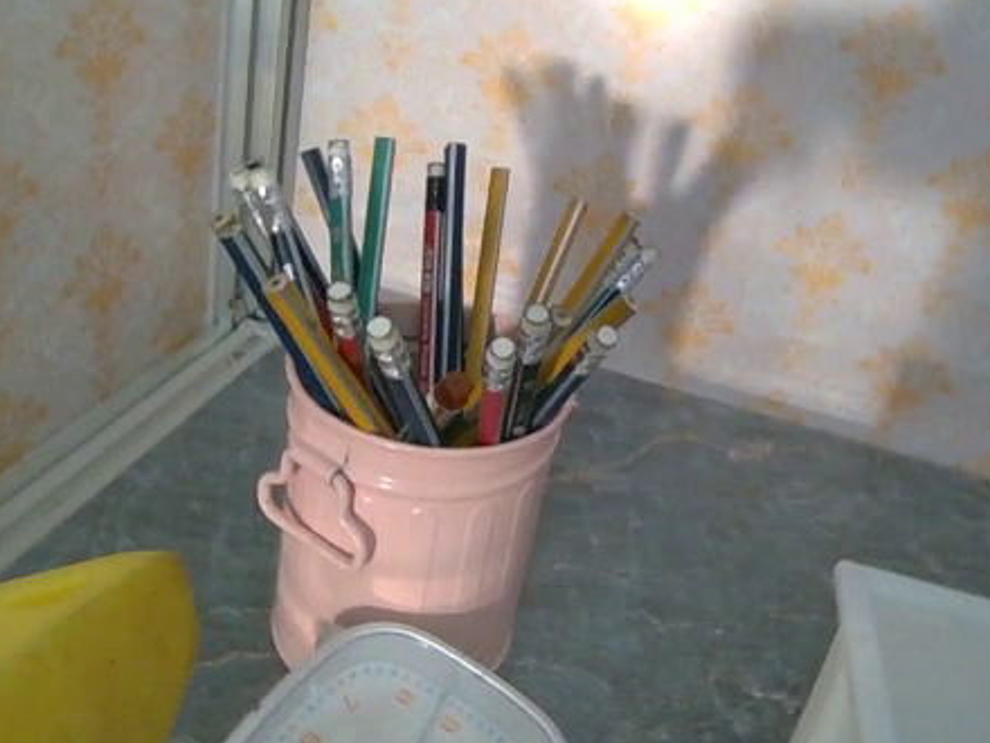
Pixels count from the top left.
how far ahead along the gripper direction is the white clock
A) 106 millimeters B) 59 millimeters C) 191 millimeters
A)
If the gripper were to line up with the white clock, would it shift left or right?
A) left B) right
A)
